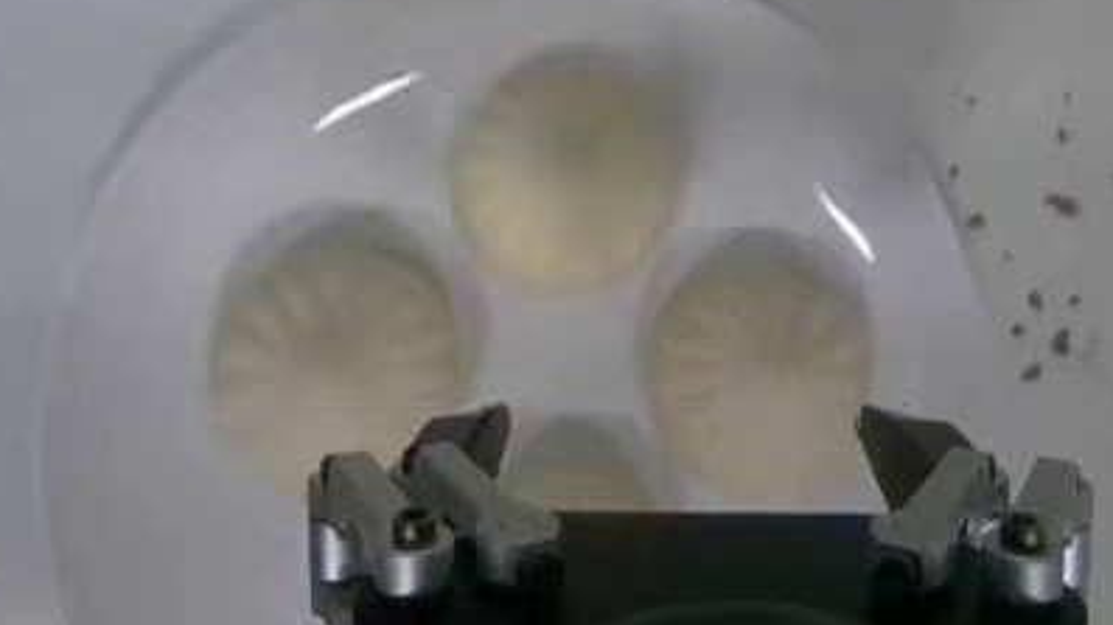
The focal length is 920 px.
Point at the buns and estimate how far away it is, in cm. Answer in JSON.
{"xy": [564, 166], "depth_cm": 33.6}
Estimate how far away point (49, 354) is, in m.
0.285
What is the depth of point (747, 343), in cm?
34.1
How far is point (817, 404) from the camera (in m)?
0.343
